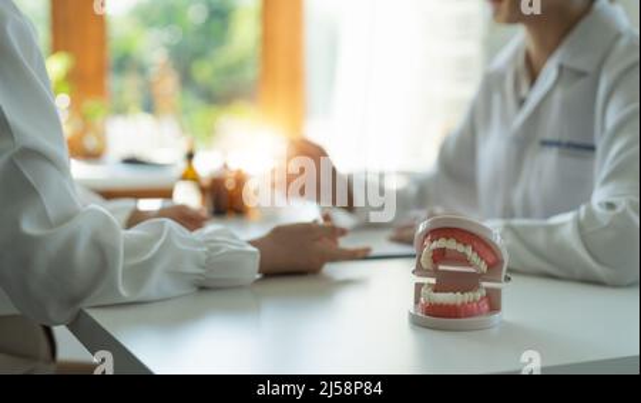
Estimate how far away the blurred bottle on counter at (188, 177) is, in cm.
210.4
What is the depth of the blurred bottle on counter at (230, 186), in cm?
195.1
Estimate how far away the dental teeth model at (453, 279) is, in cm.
97.5
